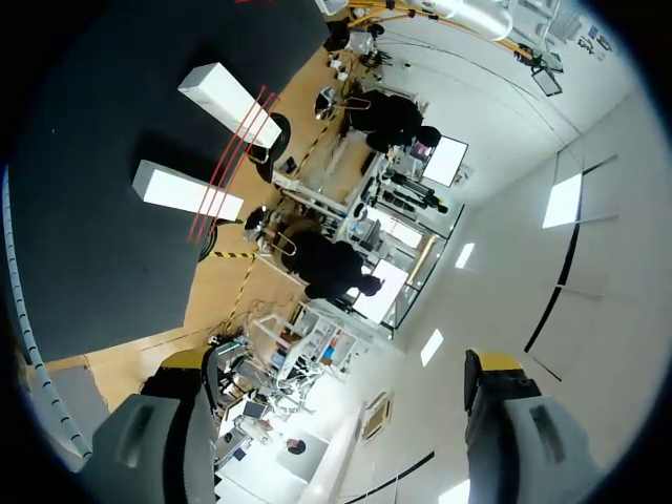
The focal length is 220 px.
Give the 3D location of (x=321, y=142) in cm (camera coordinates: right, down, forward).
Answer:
(-22.0, -127.4, 222.4)

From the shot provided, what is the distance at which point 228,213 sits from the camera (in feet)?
1.64

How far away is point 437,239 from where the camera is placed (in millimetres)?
5600

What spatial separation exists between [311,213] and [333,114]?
1.28m

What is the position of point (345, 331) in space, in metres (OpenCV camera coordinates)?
(0.091, 1.558, 4.465)

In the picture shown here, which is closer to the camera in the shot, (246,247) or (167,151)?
(167,151)

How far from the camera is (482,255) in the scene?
335.7 centimetres

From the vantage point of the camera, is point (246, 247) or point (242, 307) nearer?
point (246, 247)

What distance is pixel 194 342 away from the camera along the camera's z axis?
186.6 centimetres

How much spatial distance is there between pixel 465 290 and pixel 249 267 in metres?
3.35

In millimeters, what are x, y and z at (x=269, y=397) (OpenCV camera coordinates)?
(-971, 1889, 2428)

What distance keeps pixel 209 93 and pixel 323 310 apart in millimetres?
4913

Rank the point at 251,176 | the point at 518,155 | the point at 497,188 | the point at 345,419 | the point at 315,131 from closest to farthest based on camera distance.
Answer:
the point at 251,176, the point at 315,131, the point at 518,155, the point at 497,188, the point at 345,419

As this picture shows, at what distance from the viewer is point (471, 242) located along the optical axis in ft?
14.21

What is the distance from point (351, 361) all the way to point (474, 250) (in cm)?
358.8

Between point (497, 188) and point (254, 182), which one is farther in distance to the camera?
point (497, 188)

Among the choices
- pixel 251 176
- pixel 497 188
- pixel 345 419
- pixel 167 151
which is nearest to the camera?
pixel 167 151

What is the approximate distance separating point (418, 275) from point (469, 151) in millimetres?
3489

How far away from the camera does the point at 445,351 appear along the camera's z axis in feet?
9.22

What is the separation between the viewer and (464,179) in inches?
161.77

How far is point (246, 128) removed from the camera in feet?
1.32

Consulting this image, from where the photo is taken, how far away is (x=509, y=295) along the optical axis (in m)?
1.94

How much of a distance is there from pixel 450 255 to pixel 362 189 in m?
4.51
